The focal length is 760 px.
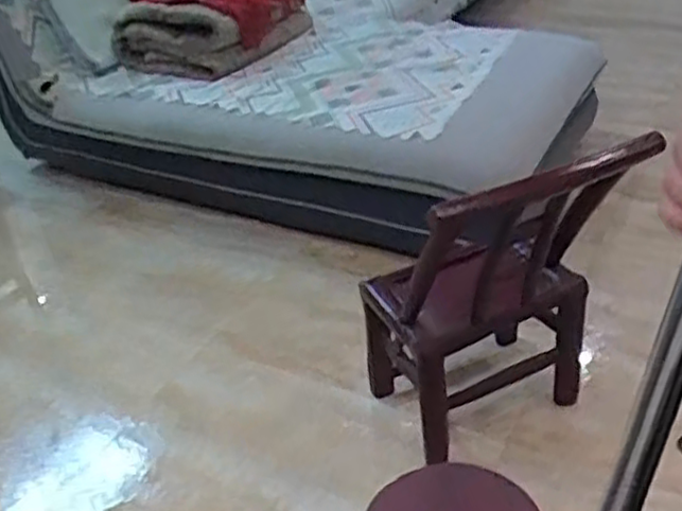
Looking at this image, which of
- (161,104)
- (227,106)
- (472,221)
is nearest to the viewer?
(472,221)

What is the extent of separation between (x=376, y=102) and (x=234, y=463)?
3.270 feet

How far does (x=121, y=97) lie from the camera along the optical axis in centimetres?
236.9

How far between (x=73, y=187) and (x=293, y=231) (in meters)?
0.86

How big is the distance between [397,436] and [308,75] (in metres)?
1.06

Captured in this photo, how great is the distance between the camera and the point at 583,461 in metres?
1.54

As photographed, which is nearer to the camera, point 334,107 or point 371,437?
point 371,437

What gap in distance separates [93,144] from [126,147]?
0.506ft

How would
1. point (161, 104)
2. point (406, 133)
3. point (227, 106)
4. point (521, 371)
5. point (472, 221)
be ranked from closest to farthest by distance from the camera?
1. point (472, 221)
2. point (521, 371)
3. point (406, 133)
4. point (227, 106)
5. point (161, 104)

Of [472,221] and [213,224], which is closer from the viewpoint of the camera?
[472,221]

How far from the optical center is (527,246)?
133.0cm

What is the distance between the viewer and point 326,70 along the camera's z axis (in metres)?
2.18

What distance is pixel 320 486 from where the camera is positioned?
157.0 cm

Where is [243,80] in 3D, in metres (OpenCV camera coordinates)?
(-0.271, -0.489, 2.146)

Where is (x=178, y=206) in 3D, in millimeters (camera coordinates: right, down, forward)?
(-497, -151, 2372)

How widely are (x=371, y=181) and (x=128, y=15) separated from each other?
2.634ft

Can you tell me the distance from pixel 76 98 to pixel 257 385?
1251 millimetres

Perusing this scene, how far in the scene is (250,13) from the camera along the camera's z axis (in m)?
2.09

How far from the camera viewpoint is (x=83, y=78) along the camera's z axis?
241.4 centimetres

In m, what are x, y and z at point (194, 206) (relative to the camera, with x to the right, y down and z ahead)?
(-0.441, -0.149, 2.334)

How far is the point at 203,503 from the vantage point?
1.59 m

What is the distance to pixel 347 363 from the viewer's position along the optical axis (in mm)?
1864

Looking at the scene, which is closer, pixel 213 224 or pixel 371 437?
pixel 371 437
